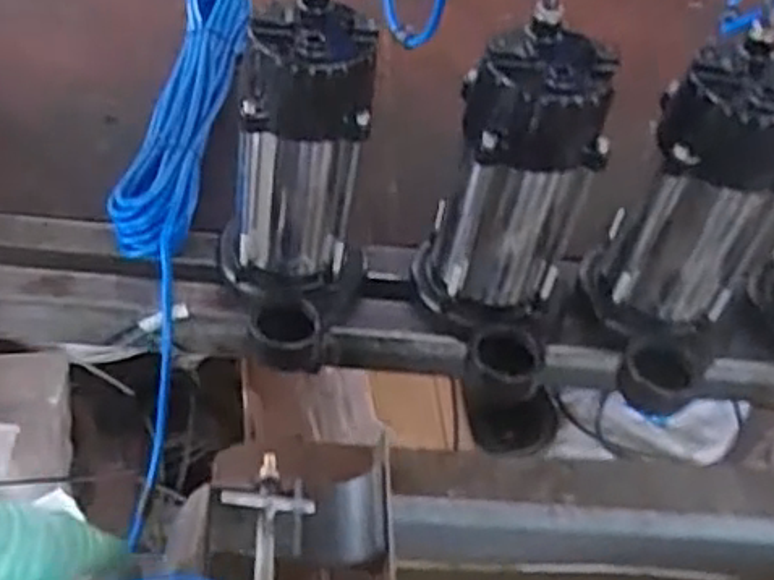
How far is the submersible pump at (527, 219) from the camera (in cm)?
65.9
